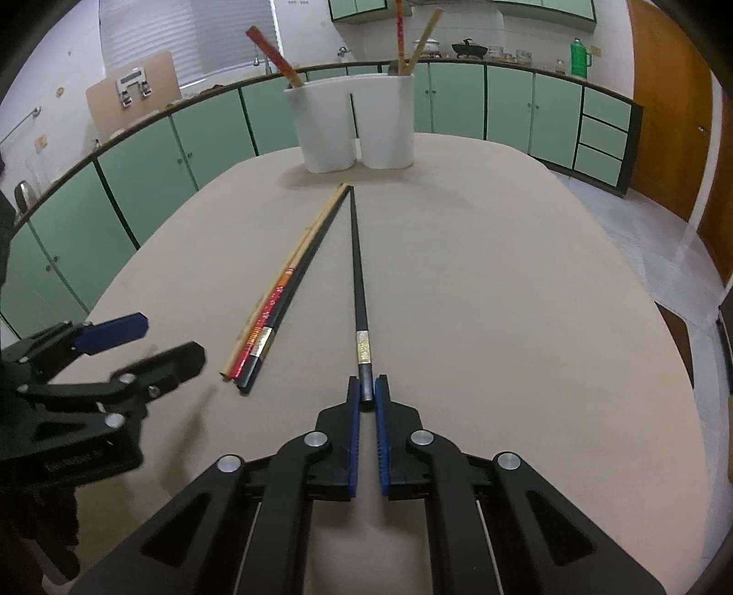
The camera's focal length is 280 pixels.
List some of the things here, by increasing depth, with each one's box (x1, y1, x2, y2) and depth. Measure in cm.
1. light wooden chopstick: [220, 184, 346, 381]; 20.5 cm
2. green cabinet: [172, 90, 255, 189]; 113.3 cm
3. green cabinet: [530, 74, 582, 168]; 120.2 cm
4. green cabinet: [241, 76, 299, 155]; 128.9 cm
5. green cabinet: [487, 66, 533, 153]; 134.1 cm
6. green cabinet: [306, 67, 347, 81]; 139.8 cm
7. green cabinet: [429, 63, 486, 140]; 158.6 cm
8. green cabinet: [414, 63, 432, 132]; 184.1 cm

